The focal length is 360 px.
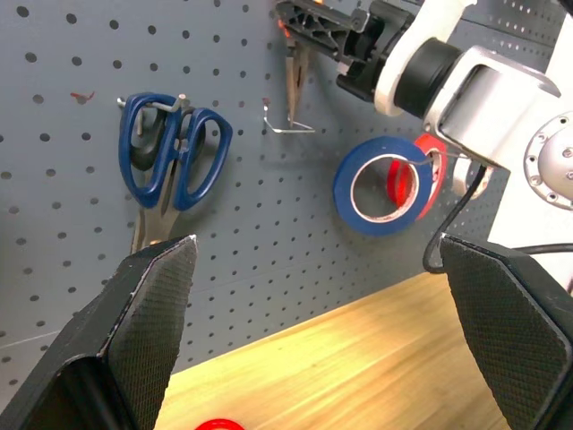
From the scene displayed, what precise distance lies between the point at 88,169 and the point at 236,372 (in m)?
0.257

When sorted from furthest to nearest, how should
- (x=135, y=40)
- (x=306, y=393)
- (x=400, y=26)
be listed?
(x=306, y=393), (x=135, y=40), (x=400, y=26)

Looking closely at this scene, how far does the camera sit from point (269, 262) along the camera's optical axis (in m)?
0.411

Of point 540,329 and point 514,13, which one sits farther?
point 514,13

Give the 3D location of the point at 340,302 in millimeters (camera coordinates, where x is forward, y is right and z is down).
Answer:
(517, 84, 127)

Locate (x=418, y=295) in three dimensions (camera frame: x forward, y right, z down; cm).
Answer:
(52.6, 20.3, 11.9)

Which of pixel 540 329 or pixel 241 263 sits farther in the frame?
pixel 241 263

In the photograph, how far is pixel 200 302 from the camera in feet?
1.253

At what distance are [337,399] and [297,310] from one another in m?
0.132

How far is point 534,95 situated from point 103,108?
27.3cm

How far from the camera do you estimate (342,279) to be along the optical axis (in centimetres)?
49.9

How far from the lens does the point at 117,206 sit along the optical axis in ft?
0.941

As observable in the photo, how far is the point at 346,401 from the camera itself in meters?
0.363

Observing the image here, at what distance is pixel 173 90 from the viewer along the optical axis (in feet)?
0.903

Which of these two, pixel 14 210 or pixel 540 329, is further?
pixel 14 210

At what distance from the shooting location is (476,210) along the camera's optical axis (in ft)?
2.105

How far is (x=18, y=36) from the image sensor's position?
0.215 meters

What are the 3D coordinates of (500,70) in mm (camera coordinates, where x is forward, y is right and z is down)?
(188, 118, -79)

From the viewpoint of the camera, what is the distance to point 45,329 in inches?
11.66

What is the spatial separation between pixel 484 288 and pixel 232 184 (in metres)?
0.277

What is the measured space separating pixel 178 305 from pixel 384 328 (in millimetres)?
423

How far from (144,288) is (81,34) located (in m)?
0.235

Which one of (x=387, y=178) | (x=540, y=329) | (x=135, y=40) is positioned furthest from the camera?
(x=387, y=178)
